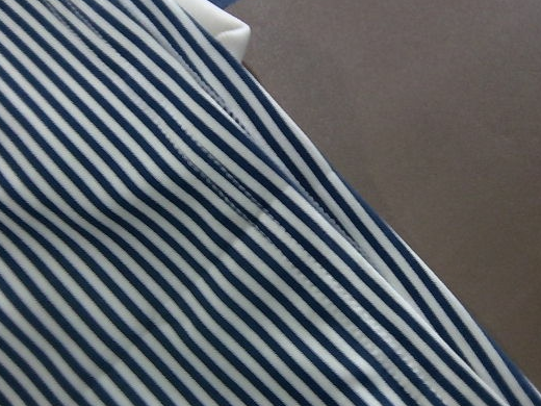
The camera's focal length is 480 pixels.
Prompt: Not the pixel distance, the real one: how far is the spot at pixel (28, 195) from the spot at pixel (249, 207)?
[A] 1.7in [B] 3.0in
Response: B

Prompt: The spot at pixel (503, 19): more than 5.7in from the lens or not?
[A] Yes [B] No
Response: A

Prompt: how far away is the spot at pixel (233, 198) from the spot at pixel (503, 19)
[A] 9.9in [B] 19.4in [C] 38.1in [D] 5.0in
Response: D

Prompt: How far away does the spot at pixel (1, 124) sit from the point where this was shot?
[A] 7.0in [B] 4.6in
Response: A

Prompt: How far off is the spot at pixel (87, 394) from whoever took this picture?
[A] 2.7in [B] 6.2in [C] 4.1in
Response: B

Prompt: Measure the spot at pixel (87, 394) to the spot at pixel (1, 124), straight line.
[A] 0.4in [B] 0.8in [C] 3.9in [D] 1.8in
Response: C

